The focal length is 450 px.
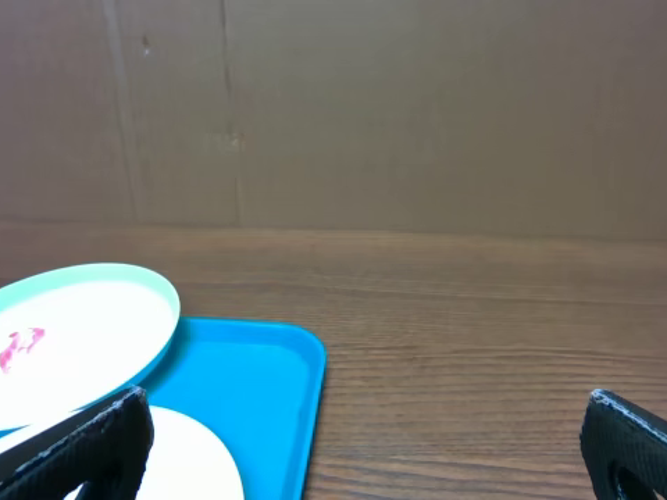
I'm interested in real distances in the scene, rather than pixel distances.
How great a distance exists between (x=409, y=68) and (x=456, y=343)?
0.331 meters

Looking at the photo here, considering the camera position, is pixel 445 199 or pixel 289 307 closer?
pixel 289 307

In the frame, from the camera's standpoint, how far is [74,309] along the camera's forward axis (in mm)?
426

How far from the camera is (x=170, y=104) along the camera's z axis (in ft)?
1.920

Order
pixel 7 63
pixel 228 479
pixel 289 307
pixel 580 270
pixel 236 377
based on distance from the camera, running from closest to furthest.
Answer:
pixel 228 479, pixel 236 377, pixel 289 307, pixel 580 270, pixel 7 63

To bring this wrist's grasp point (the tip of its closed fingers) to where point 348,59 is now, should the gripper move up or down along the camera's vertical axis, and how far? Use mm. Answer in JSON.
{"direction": "up", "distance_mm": 263}

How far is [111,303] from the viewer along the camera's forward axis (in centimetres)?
43.1

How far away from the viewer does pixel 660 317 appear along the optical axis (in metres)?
0.422

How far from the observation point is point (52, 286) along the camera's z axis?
1.427 feet

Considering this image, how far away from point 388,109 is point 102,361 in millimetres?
409

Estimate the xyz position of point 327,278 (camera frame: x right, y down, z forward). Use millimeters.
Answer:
(-6, 32, 503)

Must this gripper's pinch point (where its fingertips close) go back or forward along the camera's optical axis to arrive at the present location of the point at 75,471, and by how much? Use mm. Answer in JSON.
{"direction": "back", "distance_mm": 20}

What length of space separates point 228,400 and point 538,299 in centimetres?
31.9

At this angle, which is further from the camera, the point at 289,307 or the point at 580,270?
the point at 580,270

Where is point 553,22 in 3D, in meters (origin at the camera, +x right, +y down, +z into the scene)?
(0.250, -0.258, 0.492)

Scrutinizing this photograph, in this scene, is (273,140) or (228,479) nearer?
(228,479)

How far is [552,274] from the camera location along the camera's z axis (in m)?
0.501

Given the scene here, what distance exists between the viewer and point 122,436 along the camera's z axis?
8.8 centimetres

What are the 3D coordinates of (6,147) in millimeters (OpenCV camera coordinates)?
(-441, -138, 634)

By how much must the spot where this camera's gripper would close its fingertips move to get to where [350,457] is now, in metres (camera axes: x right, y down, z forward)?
(0.005, 0.101, 0.198)

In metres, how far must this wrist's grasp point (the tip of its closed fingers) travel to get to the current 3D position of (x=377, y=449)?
0.227

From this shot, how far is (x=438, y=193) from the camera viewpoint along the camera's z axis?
0.590m

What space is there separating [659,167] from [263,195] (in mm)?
516

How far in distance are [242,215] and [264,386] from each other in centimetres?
33.1

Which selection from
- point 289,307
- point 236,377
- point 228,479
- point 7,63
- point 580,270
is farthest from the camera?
point 7,63

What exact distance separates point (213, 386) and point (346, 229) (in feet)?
1.051

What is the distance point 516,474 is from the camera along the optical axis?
0.277 m
